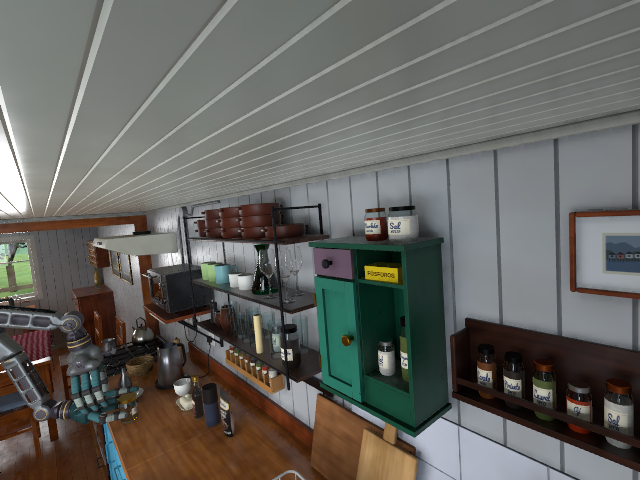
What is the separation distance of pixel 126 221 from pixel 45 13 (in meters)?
3.249

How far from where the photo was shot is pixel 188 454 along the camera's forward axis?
1.425m

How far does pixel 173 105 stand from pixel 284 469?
138.0 cm

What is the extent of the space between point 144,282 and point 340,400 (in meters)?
2.538

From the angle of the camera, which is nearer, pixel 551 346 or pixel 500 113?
pixel 500 113

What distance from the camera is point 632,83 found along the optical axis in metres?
0.412

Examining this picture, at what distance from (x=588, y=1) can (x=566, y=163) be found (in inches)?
19.97

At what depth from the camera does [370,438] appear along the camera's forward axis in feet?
3.517

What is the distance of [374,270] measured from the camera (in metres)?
0.858

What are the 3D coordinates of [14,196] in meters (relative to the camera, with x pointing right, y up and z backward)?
(-0.980, 0.140, -1.100)

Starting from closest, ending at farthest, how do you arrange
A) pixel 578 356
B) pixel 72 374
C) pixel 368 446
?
pixel 578 356 → pixel 368 446 → pixel 72 374

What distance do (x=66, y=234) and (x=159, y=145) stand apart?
6.396 meters

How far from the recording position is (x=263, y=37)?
23.8 cm

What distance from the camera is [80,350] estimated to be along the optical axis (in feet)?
4.629

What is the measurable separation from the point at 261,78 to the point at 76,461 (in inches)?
146.59

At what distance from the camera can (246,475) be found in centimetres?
128.4

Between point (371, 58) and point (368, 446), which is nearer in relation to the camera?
point (371, 58)

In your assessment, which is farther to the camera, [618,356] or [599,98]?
[618,356]

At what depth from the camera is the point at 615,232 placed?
1.936ft

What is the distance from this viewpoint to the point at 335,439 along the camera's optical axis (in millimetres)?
1216

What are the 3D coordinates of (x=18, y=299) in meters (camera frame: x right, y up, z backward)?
(-4.606, -0.909, -5.234)

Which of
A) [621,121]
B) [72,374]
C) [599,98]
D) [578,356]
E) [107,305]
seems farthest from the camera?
[107,305]

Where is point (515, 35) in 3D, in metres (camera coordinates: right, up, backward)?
(0.151, 0.158, -0.265)
